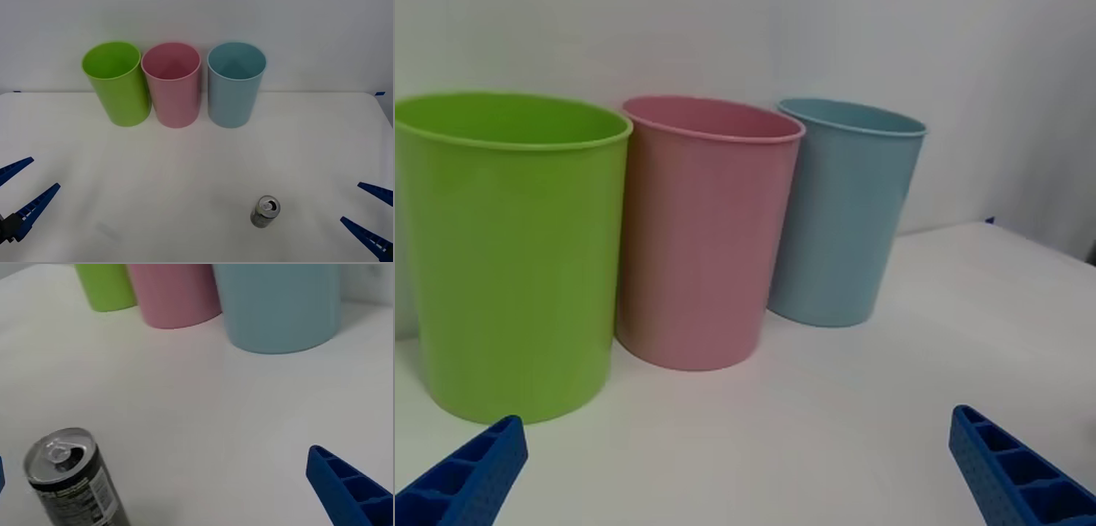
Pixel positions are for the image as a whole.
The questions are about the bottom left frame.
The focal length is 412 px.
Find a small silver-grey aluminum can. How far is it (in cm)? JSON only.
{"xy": [80, 500], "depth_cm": 27.4}
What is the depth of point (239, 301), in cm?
50.2
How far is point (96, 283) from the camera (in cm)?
74.1
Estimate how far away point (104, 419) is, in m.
0.480
